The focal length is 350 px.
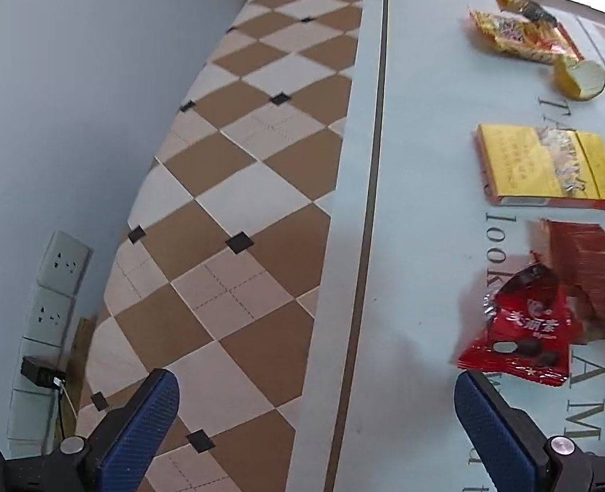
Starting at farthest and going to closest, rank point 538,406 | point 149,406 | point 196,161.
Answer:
1. point 196,161
2. point 538,406
3. point 149,406

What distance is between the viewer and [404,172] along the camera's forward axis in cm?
20.4

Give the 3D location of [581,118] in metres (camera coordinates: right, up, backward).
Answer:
(0.212, 0.103, -0.193)

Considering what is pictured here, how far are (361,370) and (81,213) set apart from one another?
1.809 ft

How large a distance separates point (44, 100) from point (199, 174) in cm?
40.6

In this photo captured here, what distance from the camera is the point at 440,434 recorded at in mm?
145

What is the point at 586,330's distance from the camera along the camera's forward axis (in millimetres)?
139

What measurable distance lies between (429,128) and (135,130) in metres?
0.58

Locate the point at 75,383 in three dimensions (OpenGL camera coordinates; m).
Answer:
(-0.379, -0.219, -0.457)

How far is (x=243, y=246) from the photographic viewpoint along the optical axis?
209mm

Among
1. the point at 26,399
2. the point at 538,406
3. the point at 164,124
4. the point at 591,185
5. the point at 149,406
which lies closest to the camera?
the point at 149,406

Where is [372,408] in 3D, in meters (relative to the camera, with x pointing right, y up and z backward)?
(0.035, -0.080, -0.158)

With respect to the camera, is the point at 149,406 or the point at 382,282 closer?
the point at 149,406

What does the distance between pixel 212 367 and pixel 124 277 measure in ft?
0.31

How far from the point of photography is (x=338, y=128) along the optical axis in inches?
8.99

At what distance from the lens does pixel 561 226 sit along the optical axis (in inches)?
6.30

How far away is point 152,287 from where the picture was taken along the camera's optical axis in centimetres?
21.3

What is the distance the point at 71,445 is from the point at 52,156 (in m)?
0.55

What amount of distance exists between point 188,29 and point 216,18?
0.404 ft

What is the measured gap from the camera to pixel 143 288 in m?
0.21

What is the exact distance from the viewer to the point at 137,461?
0.07m

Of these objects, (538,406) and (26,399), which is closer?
(538,406)

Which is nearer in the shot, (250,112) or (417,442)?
(417,442)
